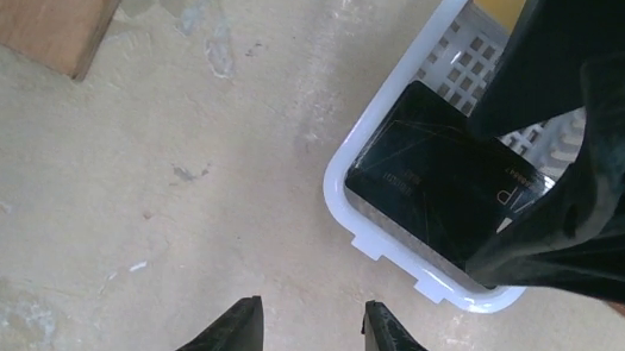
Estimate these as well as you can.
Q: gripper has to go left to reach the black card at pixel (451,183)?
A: No
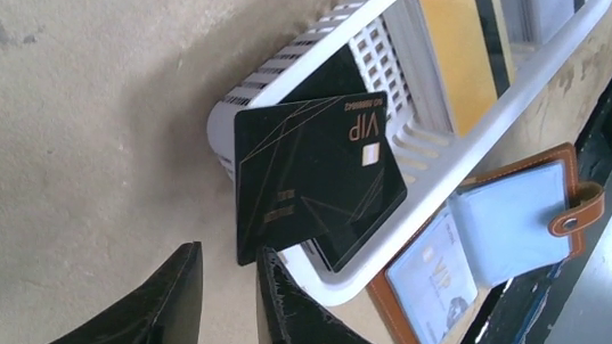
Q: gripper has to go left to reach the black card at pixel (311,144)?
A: No
